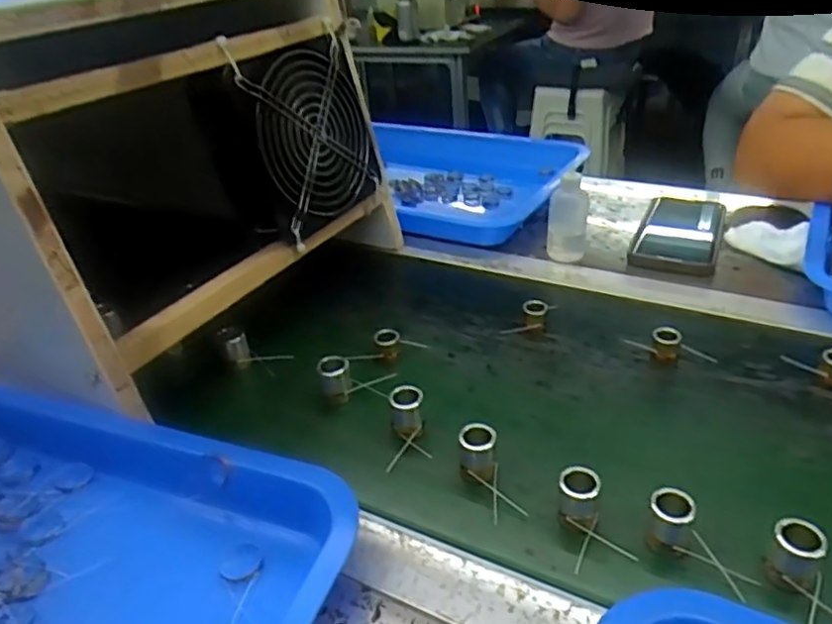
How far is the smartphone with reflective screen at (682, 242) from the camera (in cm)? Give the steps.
Edge pixels: (637, 228), (721, 241)
Real span ≈ 8.6 cm
Span in the image = √((721 - 637)² + (241 - 228)²) = 85 px
Focal length ≈ 650 px
Depth = focal length · real span / span in the image = 650 · 8.6 / 85 = 65.8 cm
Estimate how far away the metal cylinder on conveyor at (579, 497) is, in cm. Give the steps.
Edge pixels: (582, 466), (582, 527)
Real span ≈ 3.5 cm
Span in the image = 527 - 466 = 61 px
Depth = focal length · real span / span in the image = 650 · 3.5 / 61 = 37.3 cm
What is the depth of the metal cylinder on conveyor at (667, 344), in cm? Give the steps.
Edge pixels: (667, 326), (667, 362)
Real span ≈ 2.8 cm
Span in the image = 362 - 326 = 36 px
Depth = focal length · real span / span in the image = 650 · 2.8 / 36 = 50.6 cm
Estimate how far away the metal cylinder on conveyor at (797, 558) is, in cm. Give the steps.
Edge pixels: (795, 517), (795, 590)
Real span ≈ 3.8 cm
Span in the image = 590 - 517 = 73 px
Depth = focal length · real span / span in the image = 650 · 3.8 / 73 = 33.8 cm
